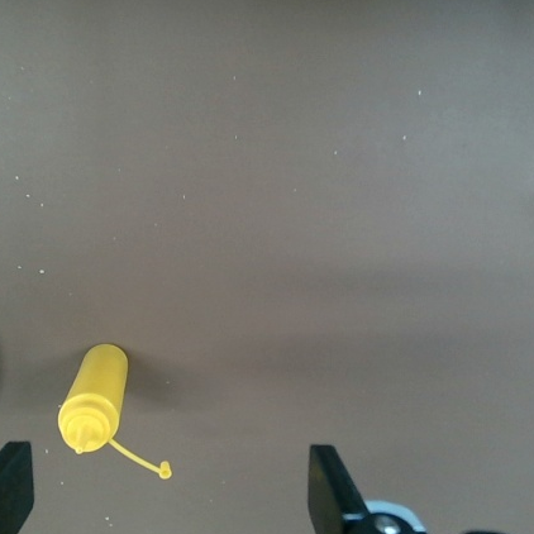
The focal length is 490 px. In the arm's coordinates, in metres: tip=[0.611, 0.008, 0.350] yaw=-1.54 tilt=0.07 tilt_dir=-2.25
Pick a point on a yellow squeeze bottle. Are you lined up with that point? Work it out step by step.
Yellow squeeze bottle: at (91, 409)
Where the gripper would land: (176, 283)
Gap right in the image: about -0.068 m
Gap up in the image: about -0.075 m
Image right, in the arm's axes = (cos(yaw), sin(yaw)) = (cos(-1.54), sin(-1.54)) = (0.031, -1.000)
Image up, in the arm's axes = (-sin(yaw), cos(yaw)) = (1.000, 0.031)
Move = gap right * image right + gap up * image up = -0.068 * (0.031, -1.000) + (-0.075) * (1.000, 0.031) = (-0.077, 0.066) m
New position = tip + move = (0.611, 0.008) + (-0.077, 0.066) = (0.534, 0.074) m
Length of the move = sqrt((-0.077)^2 + 0.066^2) = 0.101 m
Lined up (within 0.02 m)? 0.101 >= 0.02, so no
